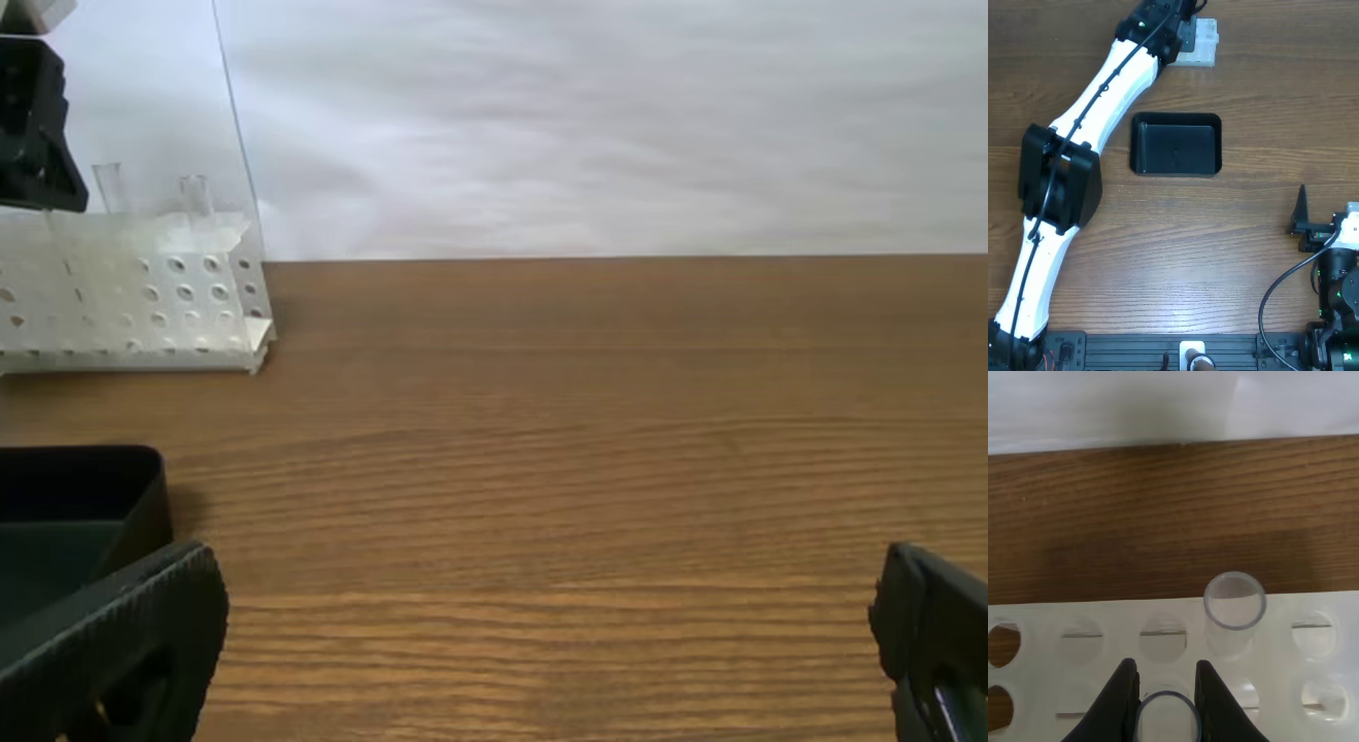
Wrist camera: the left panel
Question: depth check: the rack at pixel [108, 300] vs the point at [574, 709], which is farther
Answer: the rack at pixel [108, 300]

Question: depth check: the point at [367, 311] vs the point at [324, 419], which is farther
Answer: the point at [367, 311]

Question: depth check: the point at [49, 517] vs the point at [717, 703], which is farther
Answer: the point at [49, 517]

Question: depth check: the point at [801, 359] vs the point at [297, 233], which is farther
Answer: the point at [297, 233]

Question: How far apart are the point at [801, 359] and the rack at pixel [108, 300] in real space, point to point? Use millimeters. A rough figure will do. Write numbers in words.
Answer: four hundred sixty-five millimetres

